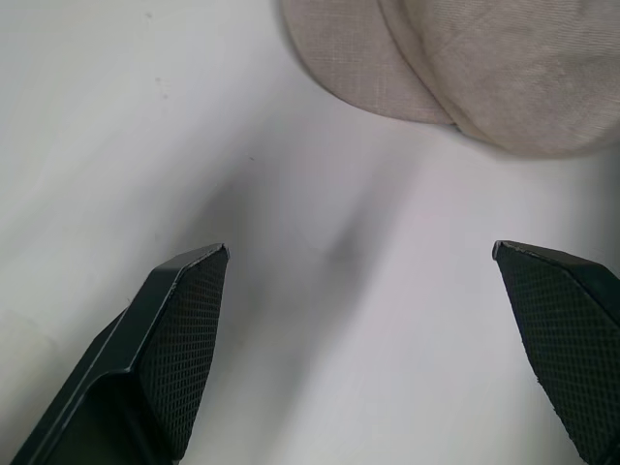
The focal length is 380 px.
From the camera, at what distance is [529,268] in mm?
86

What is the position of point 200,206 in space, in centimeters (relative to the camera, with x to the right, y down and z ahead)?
(-5.5, -1.3, 19.9)

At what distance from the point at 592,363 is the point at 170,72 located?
0.236m

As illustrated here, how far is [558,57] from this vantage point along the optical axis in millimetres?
168

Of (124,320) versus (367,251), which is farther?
(367,251)

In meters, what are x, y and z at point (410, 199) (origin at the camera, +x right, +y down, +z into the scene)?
(0.062, -0.020, 0.227)

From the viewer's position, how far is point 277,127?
0.743 ft

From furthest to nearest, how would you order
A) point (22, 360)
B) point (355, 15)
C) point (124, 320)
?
1. point (355, 15)
2. point (22, 360)
3. point (124, 320)

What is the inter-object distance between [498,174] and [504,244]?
16.0 centimetres

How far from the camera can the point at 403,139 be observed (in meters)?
0.238

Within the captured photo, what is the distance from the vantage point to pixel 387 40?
0.218 meters

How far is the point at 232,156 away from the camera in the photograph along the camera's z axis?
0.700ft

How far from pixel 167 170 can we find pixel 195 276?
14.2cm

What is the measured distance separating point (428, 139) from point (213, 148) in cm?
13.2

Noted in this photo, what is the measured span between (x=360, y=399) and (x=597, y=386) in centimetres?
12.7

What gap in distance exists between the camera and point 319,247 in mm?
203

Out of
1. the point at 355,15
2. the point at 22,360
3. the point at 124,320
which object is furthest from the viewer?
the point at 355,15

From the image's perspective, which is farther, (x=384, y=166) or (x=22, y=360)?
(x=384, y=166)

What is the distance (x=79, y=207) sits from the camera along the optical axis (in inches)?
7.28

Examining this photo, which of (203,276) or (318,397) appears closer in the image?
(203,276)

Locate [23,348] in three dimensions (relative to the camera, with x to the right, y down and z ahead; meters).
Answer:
(-0.119, 0.049, 0.160)

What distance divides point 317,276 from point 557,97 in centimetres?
14.4

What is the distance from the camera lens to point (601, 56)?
164 mm
